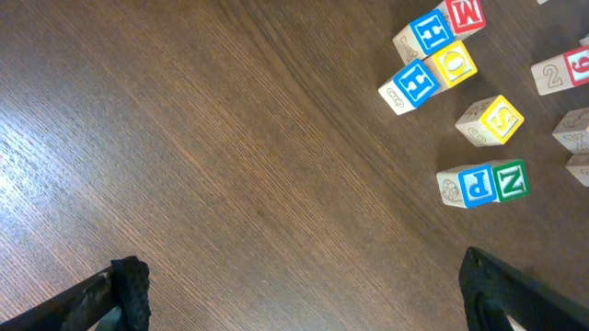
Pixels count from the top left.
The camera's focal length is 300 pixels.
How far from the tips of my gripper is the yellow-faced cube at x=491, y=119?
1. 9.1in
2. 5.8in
1. 9.1in
